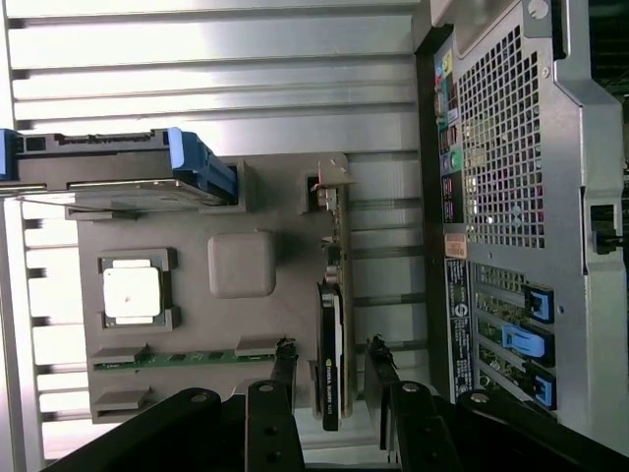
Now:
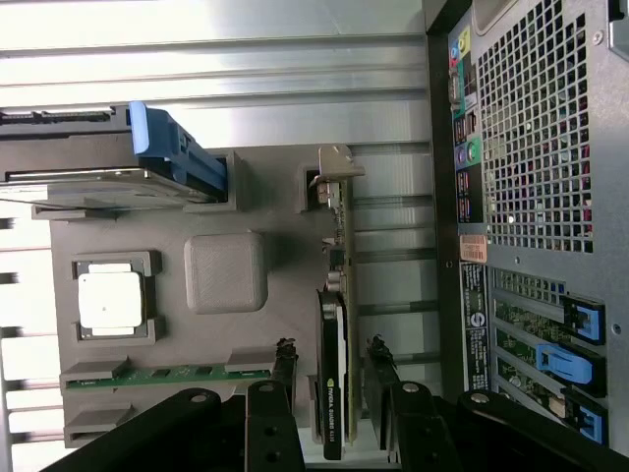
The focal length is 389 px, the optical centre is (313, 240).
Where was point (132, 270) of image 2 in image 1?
[151, 266]
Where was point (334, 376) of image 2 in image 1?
[332, 356]
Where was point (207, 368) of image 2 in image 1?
[219, 353]
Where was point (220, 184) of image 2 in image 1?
[232, 189]
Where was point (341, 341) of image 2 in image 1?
[338, 326]
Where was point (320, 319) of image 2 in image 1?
[320, 308]
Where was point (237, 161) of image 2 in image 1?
[246, 168]
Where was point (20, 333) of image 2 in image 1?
[48, 323]
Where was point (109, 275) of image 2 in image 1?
[131, 270]
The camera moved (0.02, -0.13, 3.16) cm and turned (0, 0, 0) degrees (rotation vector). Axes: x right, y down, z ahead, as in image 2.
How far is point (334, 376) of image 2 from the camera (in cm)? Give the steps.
Same point in image 1: (332, 356)
Lens distortion: small
With the camera's turn undone = (332, 356) rotated by (0, 0, 0) degrees = (332, 356)
Shift in y = 356 − 376 = -20 px
Pixels from centre = 356 − 240 = 116 px
Depth = (focal length × move down − pixels from centre × move ahead) ÷ shift = (389 × (-0.13) − 116 × 3.16) ÷ (-20) = (-50.57 − 366.56) ÷ (-20) = -417.13 ÷ (-20) = 20.9 cm
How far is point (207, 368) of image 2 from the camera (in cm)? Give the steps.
Same point in image 1: (219, 353)
Lens distortion: small
With the camera's turn undone = (219, 353) rotated by (0, 0, 0) degrees = (219, 353)
Shift in y = 353 − 368 = -15 px
Pixels from centre = 353 − 240 = 113 px
Depth = (focal length × move down − pixels from centre × move ahead) ÷ shift = (389 × (-0.13) − 113 × 3.16) ÷ (-15) = (-50.57 − 357.08) ÷ (-15) = -407.65 ÷ (-15) = 27.2 cm
